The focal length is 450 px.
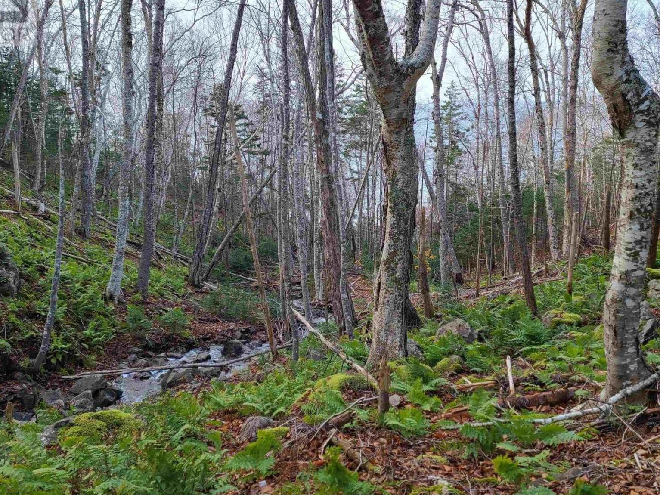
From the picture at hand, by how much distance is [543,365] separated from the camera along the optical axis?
473cm

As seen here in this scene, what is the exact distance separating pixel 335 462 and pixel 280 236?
4.89m

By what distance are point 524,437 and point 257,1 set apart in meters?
14.2

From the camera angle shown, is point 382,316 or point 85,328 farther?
point 85,328

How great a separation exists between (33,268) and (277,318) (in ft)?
17.7

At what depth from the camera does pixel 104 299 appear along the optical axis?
10.2 metres

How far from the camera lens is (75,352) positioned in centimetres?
790

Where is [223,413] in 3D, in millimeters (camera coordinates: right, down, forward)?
(-1123, 1759, 4867)

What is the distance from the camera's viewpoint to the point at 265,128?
93.5 ft

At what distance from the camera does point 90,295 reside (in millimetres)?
9562

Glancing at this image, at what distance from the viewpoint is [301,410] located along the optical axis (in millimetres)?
4120

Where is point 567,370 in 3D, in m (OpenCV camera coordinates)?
(2.35, 1.22, 4.36)

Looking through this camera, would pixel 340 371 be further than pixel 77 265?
No

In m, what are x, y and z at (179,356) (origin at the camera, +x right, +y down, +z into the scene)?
(-3.05, 2.23, 9.43)

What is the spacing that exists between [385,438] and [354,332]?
5126 mm

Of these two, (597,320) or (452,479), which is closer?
(452,479)

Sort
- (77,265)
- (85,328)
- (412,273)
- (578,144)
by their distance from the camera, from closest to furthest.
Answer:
(85,328)
(77,265)
(412,273)
(578,144)

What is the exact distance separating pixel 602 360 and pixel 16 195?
13214 millimetres

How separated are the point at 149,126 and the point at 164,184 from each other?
1116 centimetres

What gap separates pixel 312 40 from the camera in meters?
11.3

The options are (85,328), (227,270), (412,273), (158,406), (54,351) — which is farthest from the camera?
(412,273)

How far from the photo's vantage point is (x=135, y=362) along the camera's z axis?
28.1 ft

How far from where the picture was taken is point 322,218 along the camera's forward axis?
749 cm
